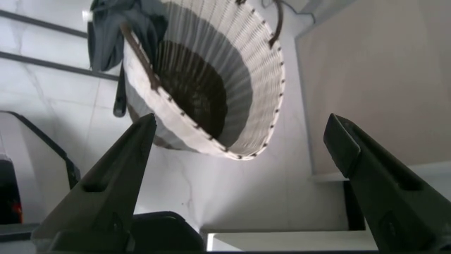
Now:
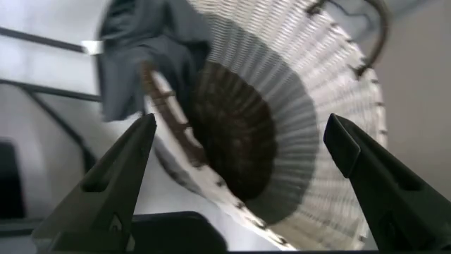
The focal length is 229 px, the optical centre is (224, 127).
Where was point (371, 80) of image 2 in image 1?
[277, 48]
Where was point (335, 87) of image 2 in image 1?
[259, 56]
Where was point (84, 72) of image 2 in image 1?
[68, 51]
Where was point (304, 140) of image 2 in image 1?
[243, 99]
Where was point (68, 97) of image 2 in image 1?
[55, 71]
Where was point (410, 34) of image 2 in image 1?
[337, 29]
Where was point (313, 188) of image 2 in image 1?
[246, 128]
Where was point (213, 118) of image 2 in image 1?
[178, 91]
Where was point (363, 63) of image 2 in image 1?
[272, 36]
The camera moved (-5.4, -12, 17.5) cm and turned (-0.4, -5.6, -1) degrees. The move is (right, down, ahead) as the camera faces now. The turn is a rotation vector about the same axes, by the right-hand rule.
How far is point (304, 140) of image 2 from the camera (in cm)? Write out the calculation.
Match in image 1: (243, 99)
Lens distortion: small
Without the rotation = (243, 99) rotated by (0.4, 5.6, 1) degrees = (266, 98)
Disparity in y = 98 − 140 = -42 px
Pixels from centre = 98 − 127 = -29 px
Depth = (focal length × move down − pixels from centre × move ahead) ÷ disparity = (229 × (-12) − (-29) × 17.5) ÷ (-42) = (-2748 − (-507.5)) ÷ (-42) = -2240.5 ÷ (-42) = 53.3 cm
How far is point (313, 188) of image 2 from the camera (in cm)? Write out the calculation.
Match in image 1: (246, 128)
Lens distortion: small
Without the rotation = (246, 128) rotated by (0.4, 5.6, 1) degrees = (269, 127)
Disparity in y = 127 − 188 = -61 px
Pixels from centre = 127 − 127 = 0 px
Depth = (focal length × move down − pixels from centre × move ahead) ÷ disparity = (229 × (-12) − 0 × 17.5) ÷ (-61) = (-2748 − 0) ÷ (-61) = -2748 ÷ (-61) = 45.0 cm
